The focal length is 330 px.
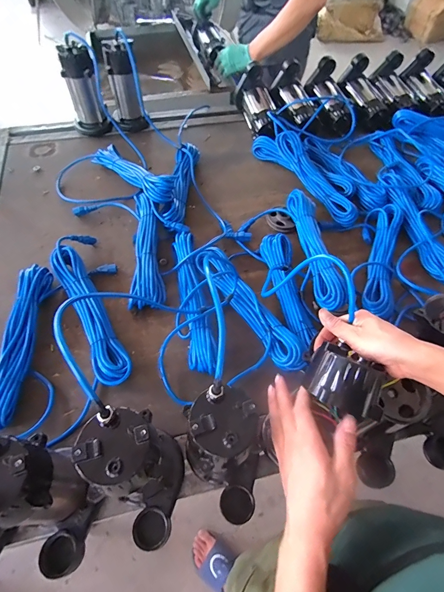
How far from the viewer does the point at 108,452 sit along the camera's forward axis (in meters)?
0.377

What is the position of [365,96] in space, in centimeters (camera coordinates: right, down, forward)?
(52.4, -72.6, 119.3)

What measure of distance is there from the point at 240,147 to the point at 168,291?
64.2 cm

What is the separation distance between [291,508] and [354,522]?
155mm

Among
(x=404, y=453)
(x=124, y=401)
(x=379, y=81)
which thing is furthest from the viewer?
(x=404, y=453)

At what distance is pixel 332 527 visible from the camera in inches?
12.70

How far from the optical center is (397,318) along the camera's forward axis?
74.9 centimetres

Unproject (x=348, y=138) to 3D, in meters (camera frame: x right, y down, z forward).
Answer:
(0.436, -0.541, 1.127)

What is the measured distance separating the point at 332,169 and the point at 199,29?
102.0 cm

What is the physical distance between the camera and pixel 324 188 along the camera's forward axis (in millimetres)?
923

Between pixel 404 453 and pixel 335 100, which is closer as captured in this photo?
pixel 335 100

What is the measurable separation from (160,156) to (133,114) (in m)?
0.208

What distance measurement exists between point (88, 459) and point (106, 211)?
73.0 cm

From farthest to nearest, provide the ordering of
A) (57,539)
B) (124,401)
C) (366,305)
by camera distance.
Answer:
1. (366,305)
2. (124,401)
3. (57,539)

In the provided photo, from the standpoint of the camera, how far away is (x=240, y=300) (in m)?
0.716

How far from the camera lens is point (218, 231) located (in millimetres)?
875

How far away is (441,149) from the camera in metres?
1.041

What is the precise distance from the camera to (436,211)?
912 mm

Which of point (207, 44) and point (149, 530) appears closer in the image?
point (149, 530)

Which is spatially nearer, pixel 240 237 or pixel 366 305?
pixel 366 305

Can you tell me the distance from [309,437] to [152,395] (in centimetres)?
36.1

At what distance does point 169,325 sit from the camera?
73.6 cm

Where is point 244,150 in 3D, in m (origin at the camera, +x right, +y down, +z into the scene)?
(0.076, -0.492, 1.109)
